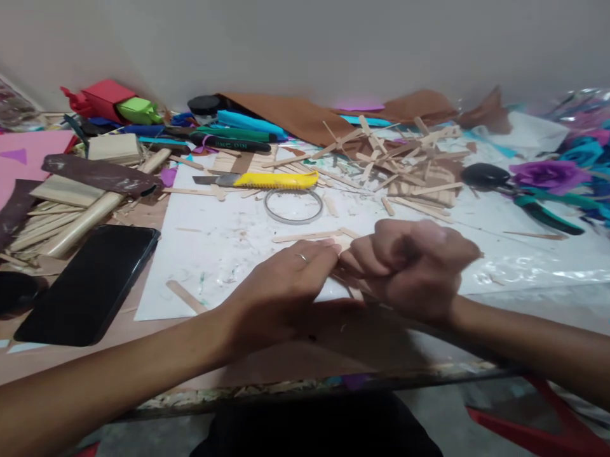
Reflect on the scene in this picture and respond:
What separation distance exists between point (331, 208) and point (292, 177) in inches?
3.13

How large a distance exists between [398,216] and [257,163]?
0.238 meters

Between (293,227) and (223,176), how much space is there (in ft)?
0.479

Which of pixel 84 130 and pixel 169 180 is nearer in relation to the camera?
pixel 169 180

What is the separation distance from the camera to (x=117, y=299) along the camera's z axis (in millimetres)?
204

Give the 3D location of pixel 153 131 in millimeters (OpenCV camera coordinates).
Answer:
(-255, -217, 339)

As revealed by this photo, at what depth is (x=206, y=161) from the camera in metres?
0.322

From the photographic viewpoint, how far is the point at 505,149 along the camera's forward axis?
38.4 cm

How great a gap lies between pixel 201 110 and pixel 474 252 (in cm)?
44.7

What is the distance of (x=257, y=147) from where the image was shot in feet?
1.039

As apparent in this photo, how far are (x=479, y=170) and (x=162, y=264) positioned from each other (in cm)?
49.2

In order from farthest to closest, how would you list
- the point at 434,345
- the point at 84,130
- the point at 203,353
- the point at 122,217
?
the point at 84,130 > the point at 122,217 > the point at 434,345 > the point at 203,353

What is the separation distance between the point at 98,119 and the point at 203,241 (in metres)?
0.399

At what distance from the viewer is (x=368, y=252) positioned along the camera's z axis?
145 millimetres

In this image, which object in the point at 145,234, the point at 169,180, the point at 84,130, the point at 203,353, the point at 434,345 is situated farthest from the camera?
the point at 84,130

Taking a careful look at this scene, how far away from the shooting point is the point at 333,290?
22.4 centimetres

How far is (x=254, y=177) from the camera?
11.34 inches

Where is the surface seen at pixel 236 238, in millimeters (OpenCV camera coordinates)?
(-88, 17, 259)

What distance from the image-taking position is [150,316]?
0.646 feet

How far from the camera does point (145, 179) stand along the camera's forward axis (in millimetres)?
273

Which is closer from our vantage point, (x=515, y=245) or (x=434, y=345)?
(x=434, y=345)

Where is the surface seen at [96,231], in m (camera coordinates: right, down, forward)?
(-0.257, 0.006, 0.243)

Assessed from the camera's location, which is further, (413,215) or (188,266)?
(413,215)
